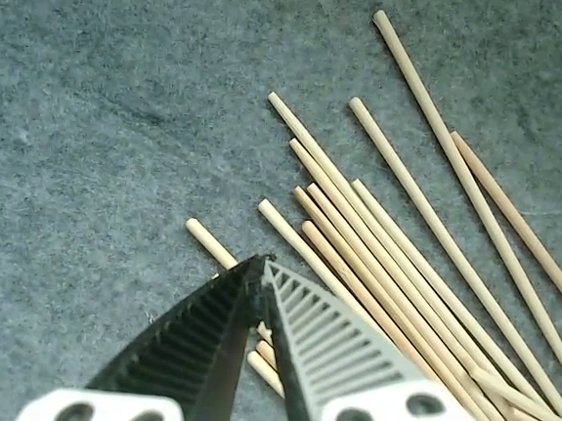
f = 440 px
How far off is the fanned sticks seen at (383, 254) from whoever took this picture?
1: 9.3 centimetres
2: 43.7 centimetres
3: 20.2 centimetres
3: 20.2 centimetres
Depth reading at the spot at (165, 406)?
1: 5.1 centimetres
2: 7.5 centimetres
2: 7.5 centimetres
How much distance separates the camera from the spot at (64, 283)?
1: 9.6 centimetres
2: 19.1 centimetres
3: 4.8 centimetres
2: 19.1 centimetres
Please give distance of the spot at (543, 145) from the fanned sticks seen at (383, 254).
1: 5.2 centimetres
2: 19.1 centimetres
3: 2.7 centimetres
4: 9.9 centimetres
4: 9.9 centimetres
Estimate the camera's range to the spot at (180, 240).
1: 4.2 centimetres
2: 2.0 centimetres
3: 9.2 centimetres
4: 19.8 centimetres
4: 19.8 centimetres
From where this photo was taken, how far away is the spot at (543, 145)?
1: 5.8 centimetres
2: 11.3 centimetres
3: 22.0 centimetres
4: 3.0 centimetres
3: 22.0 centimetres
